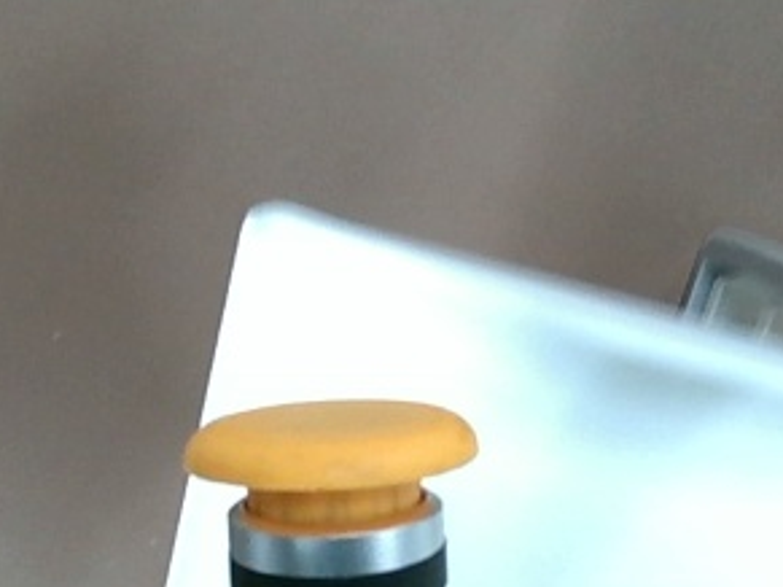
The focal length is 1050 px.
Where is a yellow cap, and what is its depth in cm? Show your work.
Position in the image: (324, 467)
Endpoints: (187, 465), (456, 465)
Size in pixels = 456 - 187 = 269 px
Physical size ≈ 3.7 cm
Distance from the camera = focal length · physical size / size in pixels = 1050 · 3.7 / 269 = 14.4 cm
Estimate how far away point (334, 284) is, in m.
0.245
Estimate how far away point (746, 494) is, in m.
0.254
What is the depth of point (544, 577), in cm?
27.0
